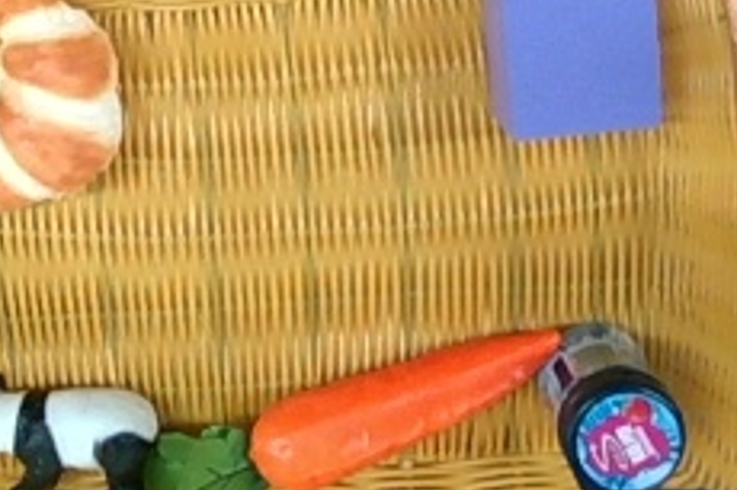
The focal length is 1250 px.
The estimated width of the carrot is 34 mm.
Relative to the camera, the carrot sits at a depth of 533 mm.
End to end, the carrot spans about 136 mm.
